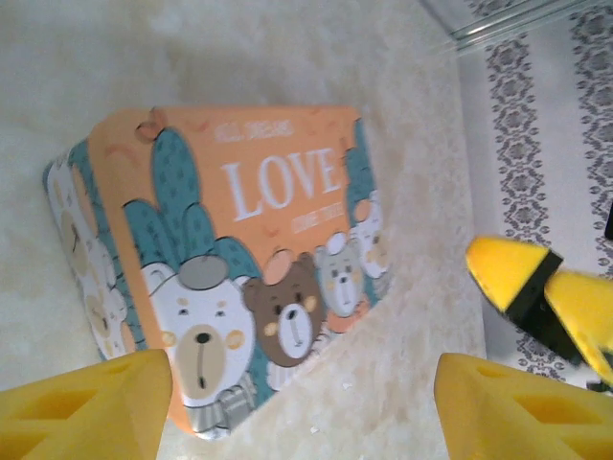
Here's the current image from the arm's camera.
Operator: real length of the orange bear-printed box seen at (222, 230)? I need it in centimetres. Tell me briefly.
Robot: The maximum extent of the orange bear-printed box seen at (222, 230) is roughly 18.2 centimetres.
